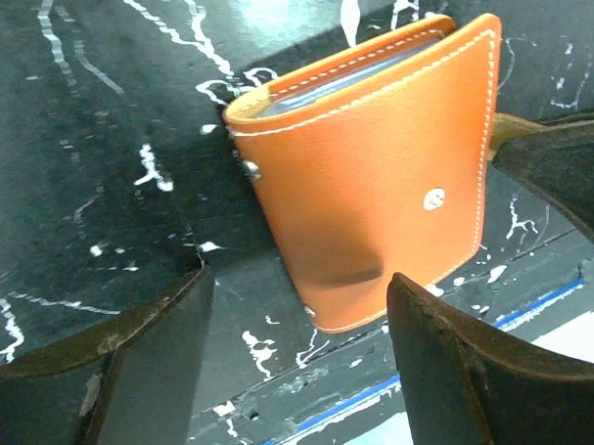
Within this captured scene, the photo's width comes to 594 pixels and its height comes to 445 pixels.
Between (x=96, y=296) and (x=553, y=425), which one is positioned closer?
(x=553, y=425)

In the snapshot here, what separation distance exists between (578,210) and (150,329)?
13.5 cm

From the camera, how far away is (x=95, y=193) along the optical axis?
11.6cm

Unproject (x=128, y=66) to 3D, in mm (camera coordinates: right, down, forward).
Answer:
(-40, -37, 100)

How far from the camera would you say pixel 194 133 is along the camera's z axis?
117 millimetres

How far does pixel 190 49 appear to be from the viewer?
0.103m

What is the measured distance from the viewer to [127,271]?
13.6cm

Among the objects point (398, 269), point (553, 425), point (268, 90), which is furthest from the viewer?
point (398, 269)

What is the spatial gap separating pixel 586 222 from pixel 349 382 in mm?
162

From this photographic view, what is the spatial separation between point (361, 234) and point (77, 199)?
84 millimetres

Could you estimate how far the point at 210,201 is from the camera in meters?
0.132

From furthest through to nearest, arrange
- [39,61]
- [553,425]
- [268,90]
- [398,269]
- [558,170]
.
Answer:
[398,269]
[558,170]
[268,90]
[39,61]
[553,425]

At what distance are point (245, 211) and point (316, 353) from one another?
10.4cm

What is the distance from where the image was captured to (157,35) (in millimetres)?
99

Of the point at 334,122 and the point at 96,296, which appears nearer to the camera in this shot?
the point at 334,122

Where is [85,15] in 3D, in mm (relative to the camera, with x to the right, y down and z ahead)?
(-45, -45, 91)

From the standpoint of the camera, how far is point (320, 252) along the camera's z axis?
0.139 meters

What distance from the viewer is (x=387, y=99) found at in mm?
109

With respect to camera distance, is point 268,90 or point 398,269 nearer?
point 268,90

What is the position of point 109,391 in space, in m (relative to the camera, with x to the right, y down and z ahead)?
(-0.032, 0.029, 0.072)

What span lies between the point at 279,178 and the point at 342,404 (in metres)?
0.195

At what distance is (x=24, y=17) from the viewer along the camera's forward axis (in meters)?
0.087

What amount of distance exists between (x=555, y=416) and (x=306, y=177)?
0.080 meters
